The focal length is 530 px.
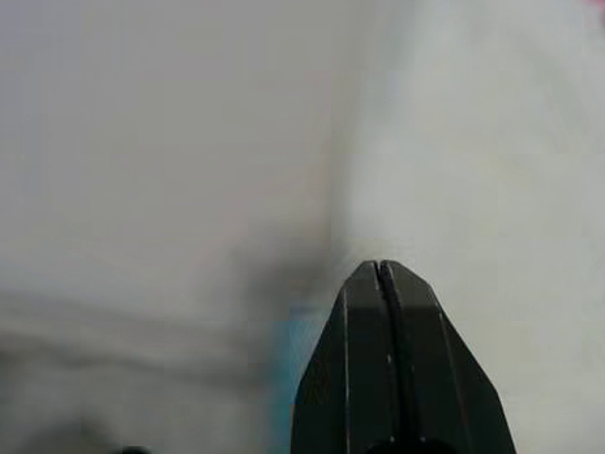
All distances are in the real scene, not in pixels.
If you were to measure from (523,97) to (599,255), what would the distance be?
86mm

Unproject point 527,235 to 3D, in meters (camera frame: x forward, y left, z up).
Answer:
(0.238, -0.103, -0.004)

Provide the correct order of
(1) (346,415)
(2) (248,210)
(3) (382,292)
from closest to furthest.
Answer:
(1) (346,415)
(3) (382,292)
(2) (248,210)

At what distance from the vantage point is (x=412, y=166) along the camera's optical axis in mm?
252

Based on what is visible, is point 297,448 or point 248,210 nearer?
point 297,448

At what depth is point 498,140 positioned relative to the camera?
0.832 ft

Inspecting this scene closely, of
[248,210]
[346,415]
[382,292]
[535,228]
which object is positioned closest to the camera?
[346,415]

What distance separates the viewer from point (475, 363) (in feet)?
0.250

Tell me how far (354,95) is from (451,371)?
0.218 m

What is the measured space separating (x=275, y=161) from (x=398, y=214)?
0.083 m

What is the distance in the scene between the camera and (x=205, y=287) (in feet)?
0.957

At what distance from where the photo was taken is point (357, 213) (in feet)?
0.815

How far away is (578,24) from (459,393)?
274mm

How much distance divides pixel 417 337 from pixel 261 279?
0.204 m

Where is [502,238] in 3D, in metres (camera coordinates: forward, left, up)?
(0.238, -0.092, -0.005)

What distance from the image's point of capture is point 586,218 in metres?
0.238

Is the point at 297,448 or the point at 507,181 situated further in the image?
the point at 507,181

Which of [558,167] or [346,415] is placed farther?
[558,167]

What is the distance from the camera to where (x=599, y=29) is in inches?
10.72

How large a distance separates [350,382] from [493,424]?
1.9 centimetres

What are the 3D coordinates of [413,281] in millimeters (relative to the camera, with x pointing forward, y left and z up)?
(92, -20, -9)

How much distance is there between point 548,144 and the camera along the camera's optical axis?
0.251m

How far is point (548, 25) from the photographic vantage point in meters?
0.275
